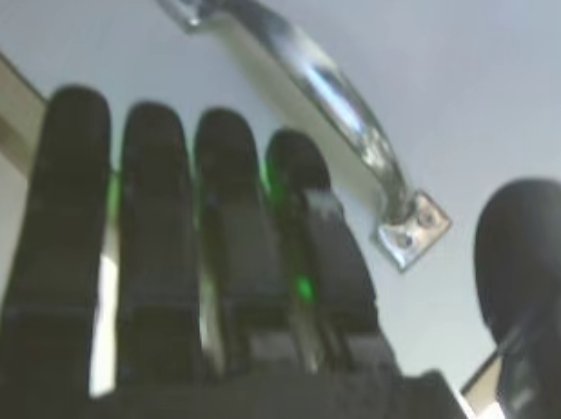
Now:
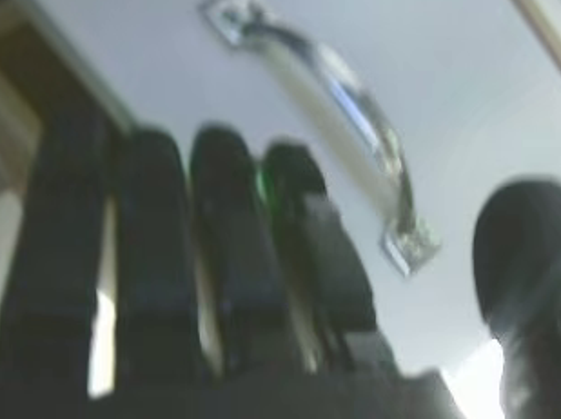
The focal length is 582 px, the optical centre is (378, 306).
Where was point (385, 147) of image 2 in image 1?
moved
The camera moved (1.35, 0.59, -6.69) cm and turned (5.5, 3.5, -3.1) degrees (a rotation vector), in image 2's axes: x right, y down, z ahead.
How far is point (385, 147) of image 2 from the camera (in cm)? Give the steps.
Same point in image 1: it moved, so can't triangulate
Depth ~ 24.1 cm
